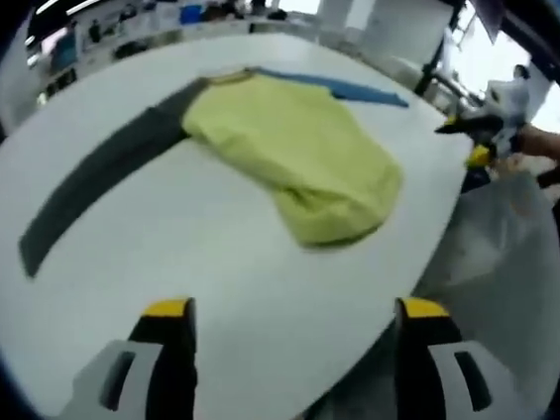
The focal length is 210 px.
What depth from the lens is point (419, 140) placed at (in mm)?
371

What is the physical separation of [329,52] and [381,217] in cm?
95.0

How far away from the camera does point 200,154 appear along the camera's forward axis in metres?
0.243

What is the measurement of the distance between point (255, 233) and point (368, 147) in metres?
0.227

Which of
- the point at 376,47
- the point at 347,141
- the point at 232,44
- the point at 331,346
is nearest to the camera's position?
the point at 331,346

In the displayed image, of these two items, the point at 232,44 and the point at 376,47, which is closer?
the point at 232,44

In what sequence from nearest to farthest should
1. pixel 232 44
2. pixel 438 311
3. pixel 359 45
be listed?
pixel 438 311
pixel 232 44
pixel 359 45

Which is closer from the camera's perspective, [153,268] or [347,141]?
[153,268]

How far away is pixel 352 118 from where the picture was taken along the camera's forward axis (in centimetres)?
34.7

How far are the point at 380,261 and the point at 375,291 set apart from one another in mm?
34

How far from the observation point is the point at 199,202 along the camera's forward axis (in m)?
0.203

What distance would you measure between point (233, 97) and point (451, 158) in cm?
49.4

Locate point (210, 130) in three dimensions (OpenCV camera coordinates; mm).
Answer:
(-95, -107, 260)

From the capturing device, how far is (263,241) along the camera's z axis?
0.622ft

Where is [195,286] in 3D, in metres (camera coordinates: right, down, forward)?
(-0.070, 0.063, 0.156)

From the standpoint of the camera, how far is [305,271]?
0.583ft

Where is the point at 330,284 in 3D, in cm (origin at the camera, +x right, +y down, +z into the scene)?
(4.4, 6.6, 17.3)

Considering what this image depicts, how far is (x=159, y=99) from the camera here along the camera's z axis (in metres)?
0.319

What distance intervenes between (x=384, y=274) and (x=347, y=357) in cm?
8.9

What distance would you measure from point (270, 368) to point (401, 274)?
6.20 inches

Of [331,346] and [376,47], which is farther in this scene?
[376,47]

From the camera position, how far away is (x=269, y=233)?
19.5 cm

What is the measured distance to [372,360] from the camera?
5.29 inches
